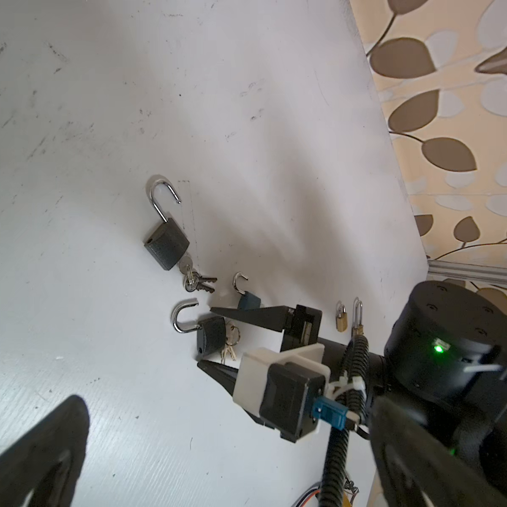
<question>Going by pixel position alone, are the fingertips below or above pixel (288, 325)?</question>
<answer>below</answer>
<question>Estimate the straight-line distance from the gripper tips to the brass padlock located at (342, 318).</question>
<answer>0.432 meters</answer>
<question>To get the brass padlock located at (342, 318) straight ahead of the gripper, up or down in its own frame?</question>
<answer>down</answer>
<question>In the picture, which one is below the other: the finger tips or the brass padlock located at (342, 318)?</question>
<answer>the finger tips</answer>
